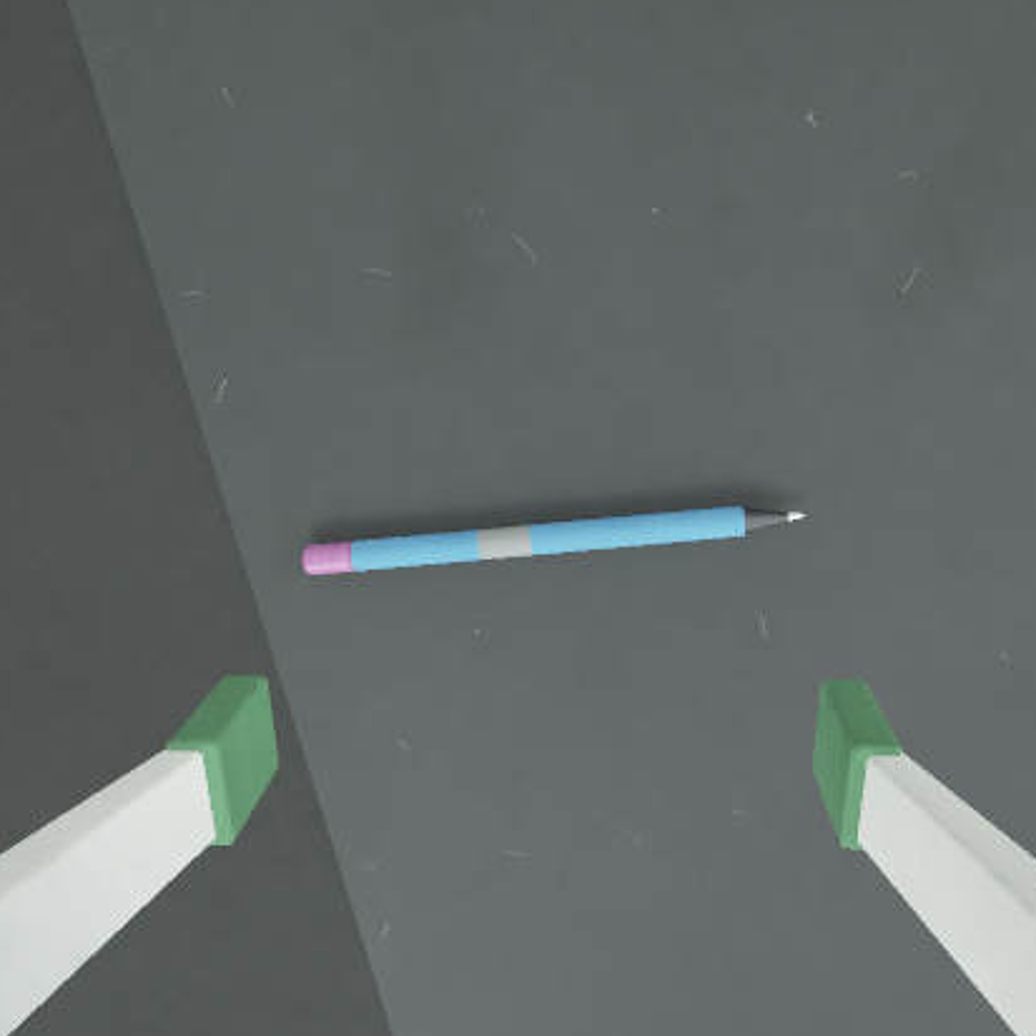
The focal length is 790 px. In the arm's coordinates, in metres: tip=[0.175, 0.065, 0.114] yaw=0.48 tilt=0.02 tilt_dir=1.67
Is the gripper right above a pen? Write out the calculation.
Pen: pixel (540, 538)
Where the gripper would land: (563, 564)
Error right in the picture ≈ -0.006 m
Error up in the picture ≈ 0.011 m
Picture right, in the arm's axes = (cos(yaw), sin(yaw)) = (cos(0.48), sin(0.48)) = (0.887, 0.462)
Picture up, in the arm's axes = (-sin(yaw), cos(yaw)) = (-0.462, 0.887)
Move = error right × picture right + error up × picture up = -0.006 × (0.887, 0.462) + 0.011 × (-0.462, 0.887) = (-0.010, 0.007) m
New position = tip + move = (0.175, 0.065) + (-0.010, 0.007) = (0.165, 0.072) m
Distance to move = √((-0.010)² + 0.007²) = 0.012 m
Lined up (within 0.02 m)? 0.012 < 0.02, so yes
